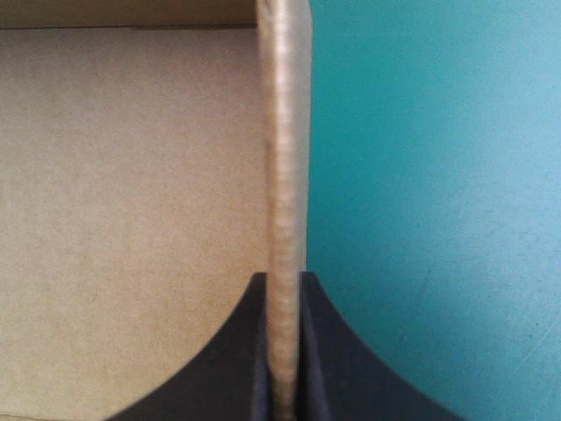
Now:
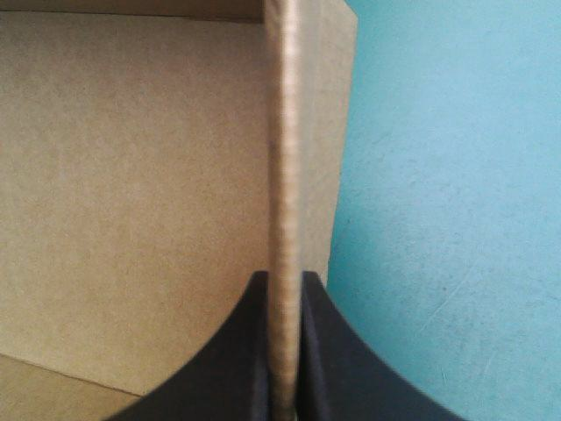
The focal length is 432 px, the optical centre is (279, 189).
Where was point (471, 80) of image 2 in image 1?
[540, 132]
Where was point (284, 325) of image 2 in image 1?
moved
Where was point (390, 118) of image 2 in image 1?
[463, 174]
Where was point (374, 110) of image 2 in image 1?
[447, 167]
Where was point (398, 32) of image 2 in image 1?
[465, 96]
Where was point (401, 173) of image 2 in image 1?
[478, 223]
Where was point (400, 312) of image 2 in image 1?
[486, 360]
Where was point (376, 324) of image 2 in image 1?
[463, 371]
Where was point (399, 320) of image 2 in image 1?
[486, 368]
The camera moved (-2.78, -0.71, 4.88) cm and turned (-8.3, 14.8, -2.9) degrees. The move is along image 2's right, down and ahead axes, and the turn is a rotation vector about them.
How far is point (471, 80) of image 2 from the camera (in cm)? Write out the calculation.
Same point in image 1: (540, 132)
Lens distortion: small
Without the rotation = (540, 132) rotated by (8.3, -14.8, 2.9) degrees = (414, 86)
Shift in x = 414 - 471 = -57 px
Pixels from centre = 414 - 279 = 135 px
Depth = (focal length * move right - pixels from centre * move ahead) / shift = (432 * (-2.78) - 135 * 4.88) / (-57) = (-1200.96 - 658.8) / (-57) = -1859.76 / (-57) = 32.6 cm
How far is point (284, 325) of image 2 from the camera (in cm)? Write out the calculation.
Same point in image 1: it moved, so can't triangulate
Depth ~ 8.7 cm
